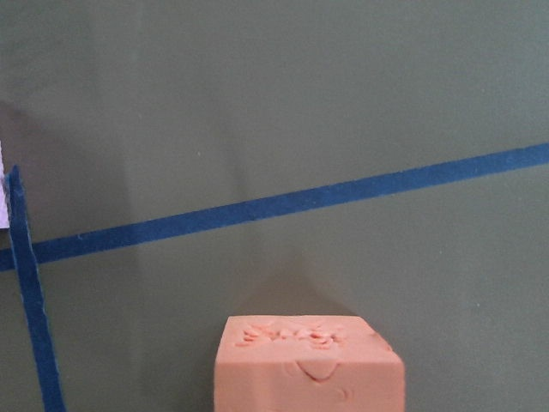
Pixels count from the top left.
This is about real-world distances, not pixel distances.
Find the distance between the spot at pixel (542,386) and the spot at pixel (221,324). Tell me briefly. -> Somewhere around 15.7cm.
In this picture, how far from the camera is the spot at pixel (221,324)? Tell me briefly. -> Somewhere near 18.4cm.
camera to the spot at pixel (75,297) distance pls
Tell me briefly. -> The depth is 18.1cm.
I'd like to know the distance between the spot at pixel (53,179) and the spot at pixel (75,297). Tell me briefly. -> I'd say 5.5cm.
